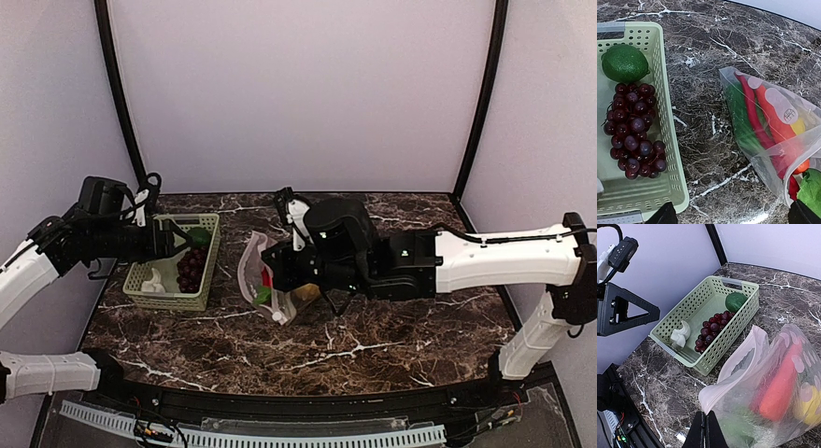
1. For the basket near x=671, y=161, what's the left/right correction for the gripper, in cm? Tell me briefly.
Roughly 8.4cm to the left for the basket near x=671, y=161.
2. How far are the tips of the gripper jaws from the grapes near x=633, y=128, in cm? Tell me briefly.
About 19.0cm.
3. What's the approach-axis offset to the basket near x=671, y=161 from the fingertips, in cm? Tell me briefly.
The basket near x=671, y=161: 13.7cm.
